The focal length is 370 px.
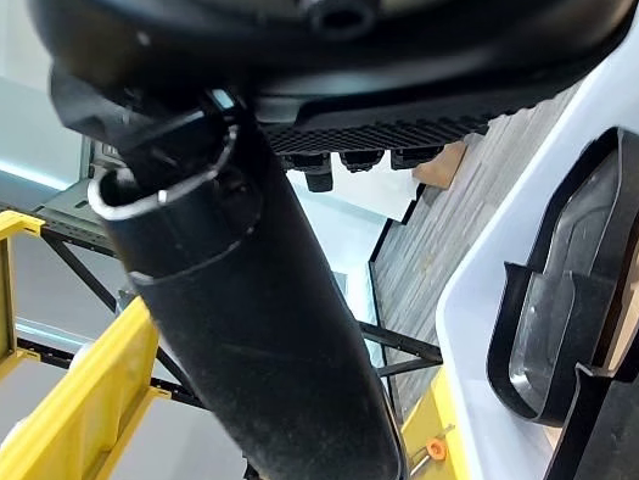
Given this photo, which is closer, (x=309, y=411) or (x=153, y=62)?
(x=153, y=62)

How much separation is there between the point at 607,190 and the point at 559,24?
336mm

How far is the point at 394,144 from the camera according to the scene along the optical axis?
79mm

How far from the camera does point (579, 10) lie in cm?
4.9

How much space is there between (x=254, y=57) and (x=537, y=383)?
41.0cm

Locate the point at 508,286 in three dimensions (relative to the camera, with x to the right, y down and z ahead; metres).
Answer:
(0.196, 0.049, 0.383)

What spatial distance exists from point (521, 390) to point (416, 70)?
40.7 cm

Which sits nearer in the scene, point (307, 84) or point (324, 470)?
point (307, 84)

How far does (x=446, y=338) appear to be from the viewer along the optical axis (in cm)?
42.3

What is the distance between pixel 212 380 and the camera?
0.217 ft

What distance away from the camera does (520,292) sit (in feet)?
1.249

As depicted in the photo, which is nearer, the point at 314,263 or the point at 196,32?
the point at 196,32

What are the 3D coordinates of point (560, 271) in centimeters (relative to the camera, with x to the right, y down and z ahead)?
(22.5, 2.9, 34.4)

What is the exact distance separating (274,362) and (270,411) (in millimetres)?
12

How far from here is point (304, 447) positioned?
0.244 feet

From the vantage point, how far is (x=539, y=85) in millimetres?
56

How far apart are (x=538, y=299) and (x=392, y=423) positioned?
340 mm

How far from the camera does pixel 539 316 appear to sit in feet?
1.178

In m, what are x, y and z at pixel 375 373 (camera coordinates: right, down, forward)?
(0.012, 0.030, 0.082)

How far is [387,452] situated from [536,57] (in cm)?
8.2

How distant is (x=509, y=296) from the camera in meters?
0.382
